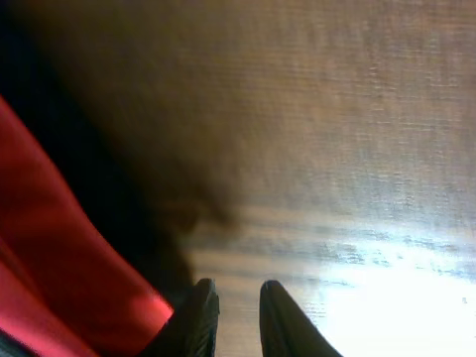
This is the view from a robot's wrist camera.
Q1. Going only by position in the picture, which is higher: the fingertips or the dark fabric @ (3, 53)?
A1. the dark fabric @ (3, 53)

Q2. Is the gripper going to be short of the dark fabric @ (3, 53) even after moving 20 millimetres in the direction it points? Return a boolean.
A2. true

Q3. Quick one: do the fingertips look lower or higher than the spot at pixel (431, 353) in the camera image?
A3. higher

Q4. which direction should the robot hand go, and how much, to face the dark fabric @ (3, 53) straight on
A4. 78 millimetres left / 65 millimetres up

